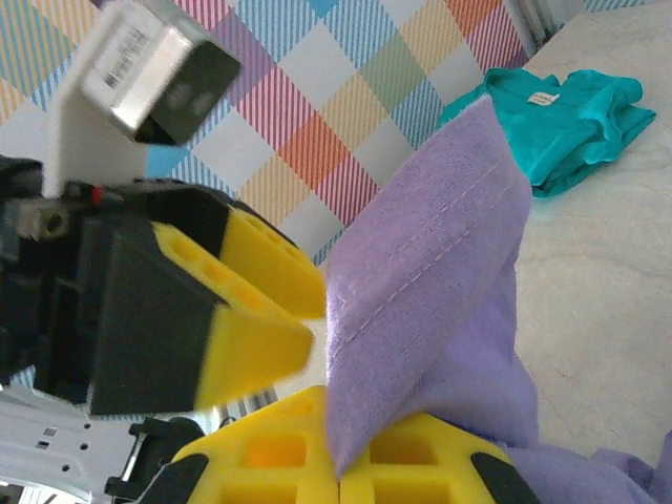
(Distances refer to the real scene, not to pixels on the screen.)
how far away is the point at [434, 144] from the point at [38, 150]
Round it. Around 56 centimeters.
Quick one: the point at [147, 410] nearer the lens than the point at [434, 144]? No.
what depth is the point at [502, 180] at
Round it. Around 8 centimeters.
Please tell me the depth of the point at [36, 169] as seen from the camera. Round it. Around 16 centimeters.
